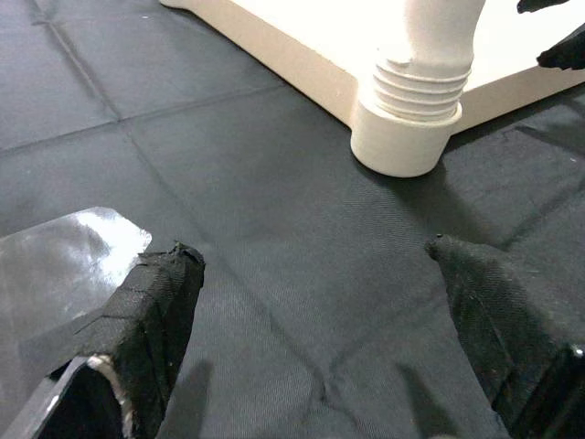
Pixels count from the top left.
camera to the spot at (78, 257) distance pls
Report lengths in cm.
Roughly 17.3 cm.
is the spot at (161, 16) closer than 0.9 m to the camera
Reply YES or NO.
YES
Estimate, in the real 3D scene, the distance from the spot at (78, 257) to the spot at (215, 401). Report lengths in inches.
Close to 3.7 in.
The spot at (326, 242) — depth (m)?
Roughly 0.187 m.
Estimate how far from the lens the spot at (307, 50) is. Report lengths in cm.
26.5 cm, roughly.
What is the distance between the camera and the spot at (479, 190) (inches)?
8.9 in.
